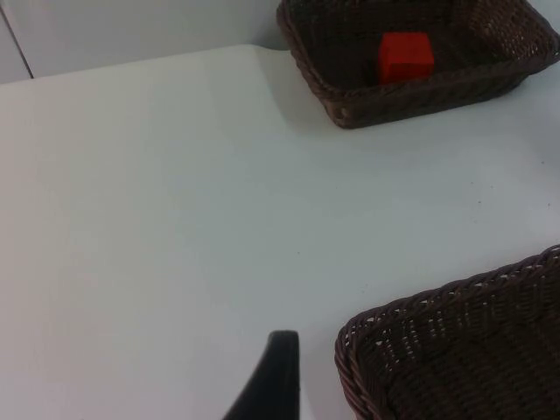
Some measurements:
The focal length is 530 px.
**Question:** Based on this photo, what's the distance between the surface at x=20, y=213 and the surface at x=478, y=26? Tell me briefly.
**Answer:** approx 0.578 metres

**Question:** What's the camera depth reading for the surface at x=20, y=213? Tell me briefly.
**Answer:** Its depth is about 0.536 metres.

**Question:** Quick one: depth of the surface at x=159, y=101? Tell me briefly.
**Answer:** Maybe 0.637 metres.

**Question:** i need the depth for the surface at x=433, y=154
Tell me briefly.
**Answer:** It's about 0.587 metres away.

**Question:** The surface at x=1, y=290 or the surface at x=405, y=101, which one's closer? Tell me briefly.
**Answer:** The surface at x=1, y=290 is nearer the lens.

**Question:** Which sits closer to the camera, the surface at x=478, y=26 or the surface at x=512, y=184, in this frame? Tell me briefly.
**Answer:** Should be the surface at x=512, y=184.

